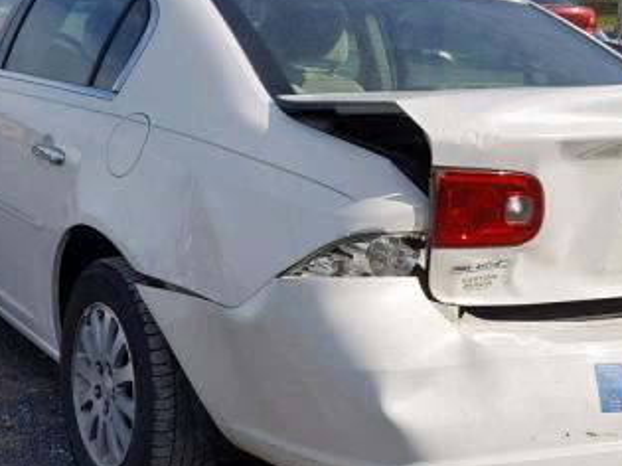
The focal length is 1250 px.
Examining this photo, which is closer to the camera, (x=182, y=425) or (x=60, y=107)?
(x=182, y=425)

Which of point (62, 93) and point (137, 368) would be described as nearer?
point (137, 368)

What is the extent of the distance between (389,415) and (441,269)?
0.35 meters

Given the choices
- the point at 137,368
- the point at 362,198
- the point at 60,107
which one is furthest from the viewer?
the point at 60,107

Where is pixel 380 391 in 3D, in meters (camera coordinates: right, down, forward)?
(0.15, 0.34, 2.69)

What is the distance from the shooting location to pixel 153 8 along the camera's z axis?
3.69m

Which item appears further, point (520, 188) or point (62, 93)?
point (62, 93)

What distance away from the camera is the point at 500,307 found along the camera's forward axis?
9.49ft

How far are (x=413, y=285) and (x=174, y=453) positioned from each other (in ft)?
2.87

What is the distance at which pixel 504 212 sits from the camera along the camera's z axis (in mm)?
2795

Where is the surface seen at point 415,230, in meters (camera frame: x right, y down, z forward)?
(0.23, -0.01, 2.76)

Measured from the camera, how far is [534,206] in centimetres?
282

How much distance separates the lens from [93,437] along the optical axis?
141 inches

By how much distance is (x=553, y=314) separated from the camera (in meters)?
2.97

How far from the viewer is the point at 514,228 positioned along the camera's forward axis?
2.82 m

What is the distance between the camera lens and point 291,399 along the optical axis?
9.25 feet

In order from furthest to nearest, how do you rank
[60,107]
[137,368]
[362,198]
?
[60,107]
[137,368]
[362,198]

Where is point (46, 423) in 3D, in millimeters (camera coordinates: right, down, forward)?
(-880, 633, 4121)

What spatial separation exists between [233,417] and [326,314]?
43 centimetres

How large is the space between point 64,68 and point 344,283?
169 cm

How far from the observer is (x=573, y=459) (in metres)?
2.81

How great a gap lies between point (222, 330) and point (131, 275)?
48 cm

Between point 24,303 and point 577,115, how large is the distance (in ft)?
6.85
